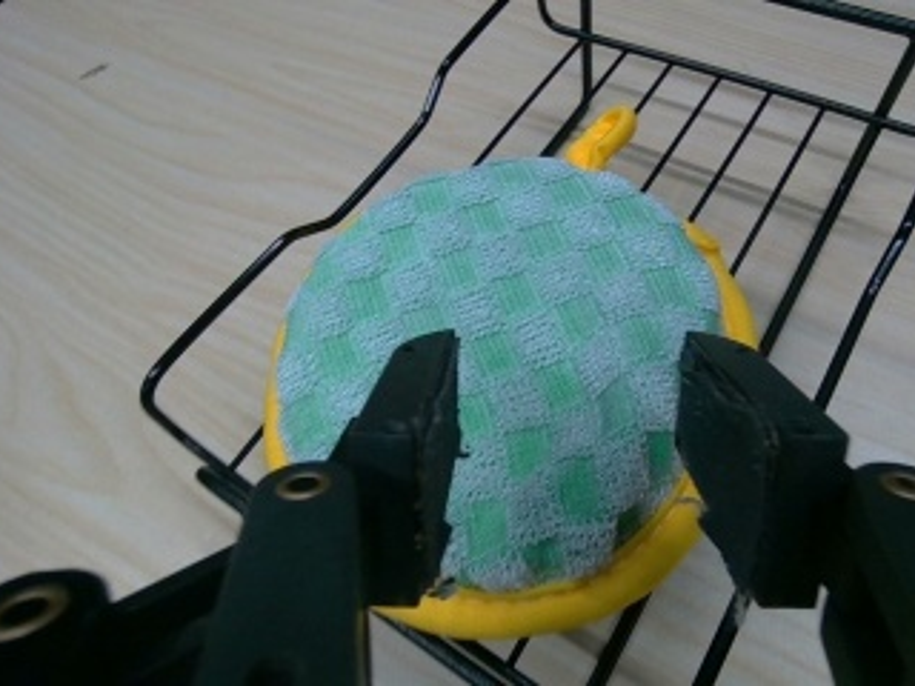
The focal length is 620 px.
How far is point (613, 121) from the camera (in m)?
0.192
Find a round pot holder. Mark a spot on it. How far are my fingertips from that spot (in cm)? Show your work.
Where the fingertips would meet: at (565, 378), depth ≈ 11.2 cm
Round pot holder: at (527, 272), depth ≈ 14.5 cm
Forward = object depth - fingertip depth = 14.5 - 11.2 = 3.3 cm
Right of the fingertips ≈ -0.6 cm
Down from the fingertips ≈ -2.3 cm
Straight-line distance = √(forward² + right² + down²) = √(3.3² + (-0.6)² + (-2.3)²) = 4.1 cm
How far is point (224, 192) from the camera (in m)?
0.262
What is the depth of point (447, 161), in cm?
25.4
